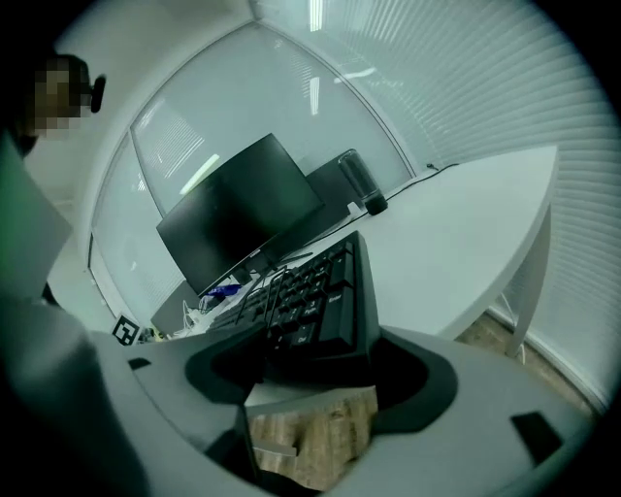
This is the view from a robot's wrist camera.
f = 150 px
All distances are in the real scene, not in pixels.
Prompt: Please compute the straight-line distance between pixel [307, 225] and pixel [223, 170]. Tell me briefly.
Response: I get 40 centimetres.

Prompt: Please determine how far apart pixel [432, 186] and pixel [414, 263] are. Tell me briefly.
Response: I'd say 32 centimetres.

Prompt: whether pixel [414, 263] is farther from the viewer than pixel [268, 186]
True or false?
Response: false

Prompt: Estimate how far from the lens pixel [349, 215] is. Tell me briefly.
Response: Somewhere near 61 centimetres.

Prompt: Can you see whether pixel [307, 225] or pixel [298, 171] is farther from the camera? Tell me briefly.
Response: Pixel [307, 225] is further away.

